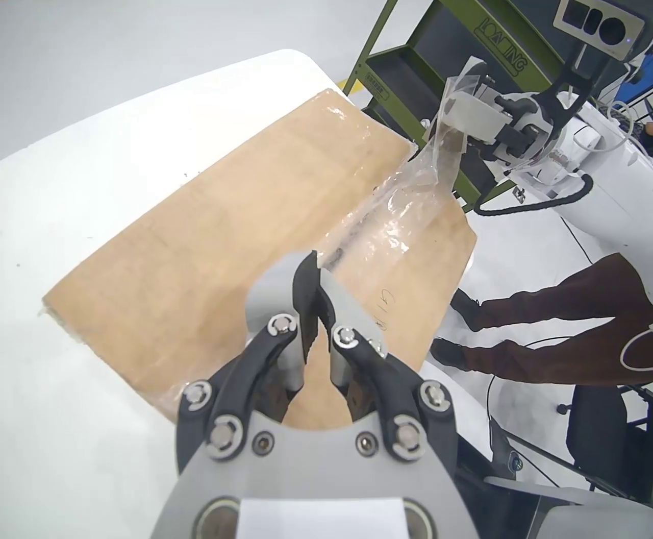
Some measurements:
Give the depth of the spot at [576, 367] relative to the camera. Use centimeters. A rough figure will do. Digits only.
71
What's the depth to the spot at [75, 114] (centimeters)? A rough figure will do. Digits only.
88
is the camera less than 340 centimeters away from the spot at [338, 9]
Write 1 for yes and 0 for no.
1
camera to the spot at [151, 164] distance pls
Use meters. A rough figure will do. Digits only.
0.34
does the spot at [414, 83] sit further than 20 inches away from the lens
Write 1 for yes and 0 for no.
1
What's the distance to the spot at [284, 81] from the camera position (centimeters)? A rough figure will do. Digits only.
46
